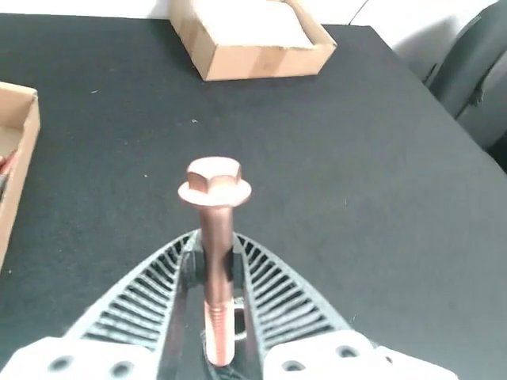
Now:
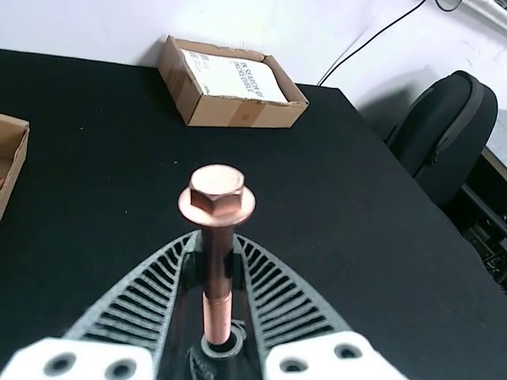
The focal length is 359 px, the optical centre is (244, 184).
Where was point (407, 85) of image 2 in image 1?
[450, 16]
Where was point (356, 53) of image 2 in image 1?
out of view
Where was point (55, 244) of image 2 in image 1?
[76, 213]
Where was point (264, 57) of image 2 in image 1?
out of view
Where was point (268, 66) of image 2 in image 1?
[289, 7]
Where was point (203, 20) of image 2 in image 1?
out of view
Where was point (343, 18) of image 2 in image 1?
out of view
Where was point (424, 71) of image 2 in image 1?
out of view
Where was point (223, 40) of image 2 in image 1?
out of view
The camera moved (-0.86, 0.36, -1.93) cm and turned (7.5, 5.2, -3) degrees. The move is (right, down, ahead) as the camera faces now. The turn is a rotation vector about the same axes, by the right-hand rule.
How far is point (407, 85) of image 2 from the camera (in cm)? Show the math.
In image 1: (450, 16)
Lens distortion: small
Corrected for the turn = (450, 16) rotated by (-7.5, -5.2, 3) degrees = (407, 85)
Parallax in x = 407 − 407 = 0 px, too small to triangulate
Estimated depth ≈ 74.6 cm
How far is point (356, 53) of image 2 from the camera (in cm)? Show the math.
In image 1: out of view, so can't triangulate
Estimated depth ≈ 60.5 cm
